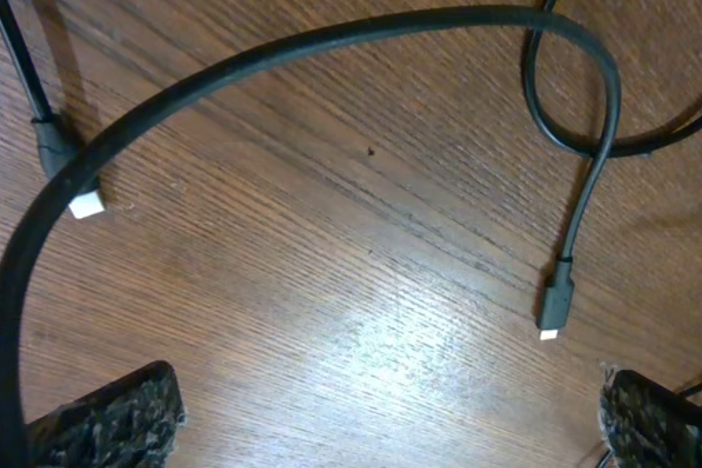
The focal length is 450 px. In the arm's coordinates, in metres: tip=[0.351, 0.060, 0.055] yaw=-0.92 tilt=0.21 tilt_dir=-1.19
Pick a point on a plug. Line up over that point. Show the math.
Plug: at (559, 291)
Where the gripper would land: (360, 236)
Gap right in the image ≈ 0.079 m
Gap up in the image ≈ -0.034 m
Image right, in the arm's axes = (cos(yaw), sin(yaw)) = (cos(-0.92), sin(-0.92)) = (0.606, -0.796)
Image up, in the arm's axes = (-sin(yaw), cos(yaw)) = (0.796, 0.606)
Move = gap right * image right + gap up * image up = 0.079 * (0.606, -0.796) + (-0.034) * (0.796, 0.606) = (0.021, -0.083) m
Target = tip + move = (0.351, 0.060) + (0.021, -0.083) = (0.372, -0.023) m
Distance to move = sqrt(0.021^2 + (-0.083)^2) = 0.086 m
Lined up before the move (within 0.02 m)? 0.086 >= 0.02, so no
